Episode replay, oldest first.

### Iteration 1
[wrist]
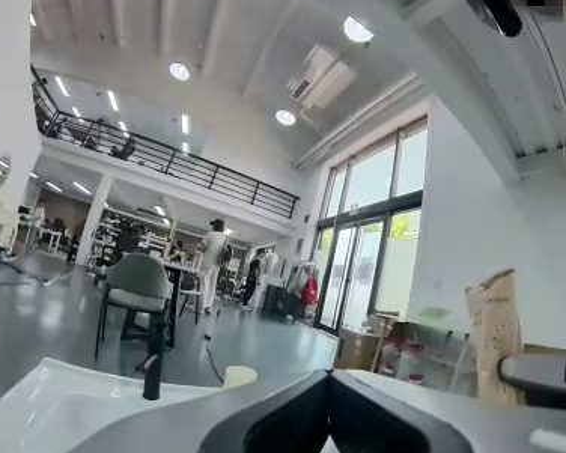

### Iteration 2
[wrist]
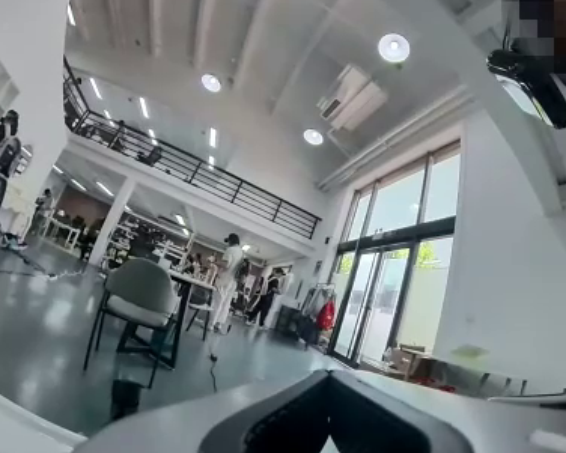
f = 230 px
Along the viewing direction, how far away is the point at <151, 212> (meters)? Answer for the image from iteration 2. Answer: About 7.16 meters
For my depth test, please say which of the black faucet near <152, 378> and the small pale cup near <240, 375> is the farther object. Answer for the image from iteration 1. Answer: The small pale cup
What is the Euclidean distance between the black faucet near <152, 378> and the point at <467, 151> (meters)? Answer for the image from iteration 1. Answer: About 3.74 meters
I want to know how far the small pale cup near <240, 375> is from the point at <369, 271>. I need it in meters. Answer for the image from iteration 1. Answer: About 3.88 meters
